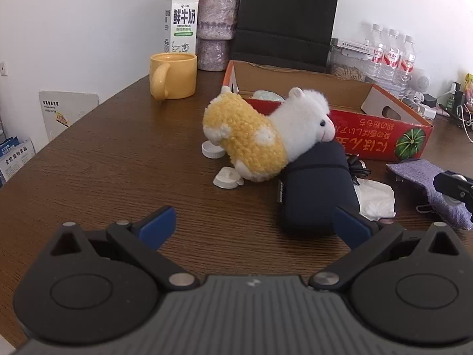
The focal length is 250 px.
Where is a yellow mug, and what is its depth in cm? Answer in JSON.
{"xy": [172, 71], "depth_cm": 41.9}
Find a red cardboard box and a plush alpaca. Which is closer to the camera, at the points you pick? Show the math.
Red cardboard box: at (376, 126), depth ≈ 31.2 cm
Plush alpaca: at (260, 144), depth ≈ 23.3 cm
Comparison: 23.3 < 31.2
Answer: plush alpaca
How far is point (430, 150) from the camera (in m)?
0.417
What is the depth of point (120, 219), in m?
0.194
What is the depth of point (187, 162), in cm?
28.5
